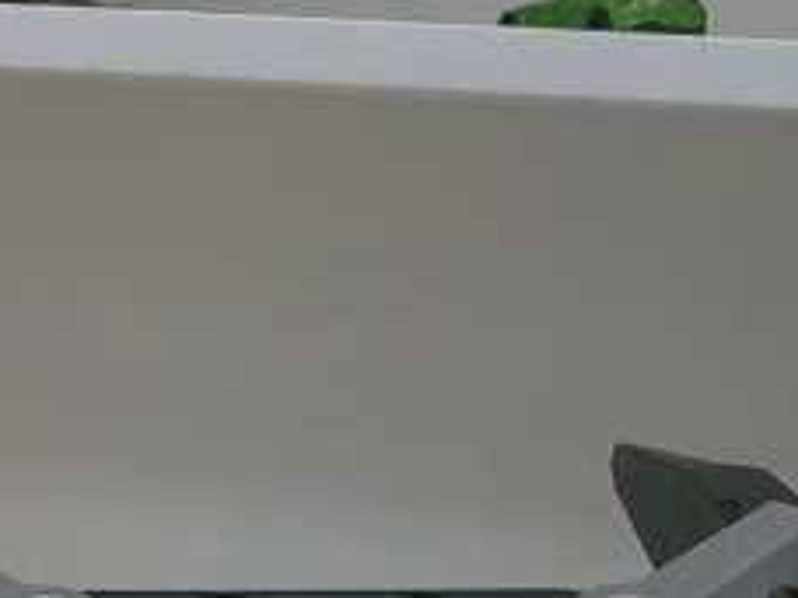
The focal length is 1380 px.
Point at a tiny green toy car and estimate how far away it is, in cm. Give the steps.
Location: (603, 5)
Endpoints: (526, 6), (708, 6)
Apparent size = 708 - 526 = 182 px
Physical size ≈ 6.1 cm
Depth = focal length · physical size / apparent size = 1380 · 6.1 / 182 = 46.3 cm
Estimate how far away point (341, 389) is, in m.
0.61
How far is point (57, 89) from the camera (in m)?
0.63
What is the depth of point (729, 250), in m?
0.59
